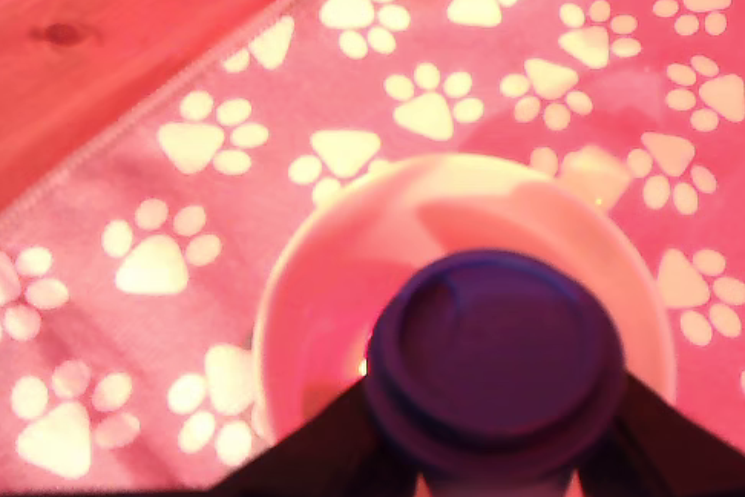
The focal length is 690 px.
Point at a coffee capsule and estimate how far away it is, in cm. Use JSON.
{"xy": [494, 358], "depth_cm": 8.5}
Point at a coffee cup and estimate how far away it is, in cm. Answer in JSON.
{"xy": [299, 287], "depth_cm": 14.1}
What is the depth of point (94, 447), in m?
0.19
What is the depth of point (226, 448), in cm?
19.2
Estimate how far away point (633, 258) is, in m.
0.15
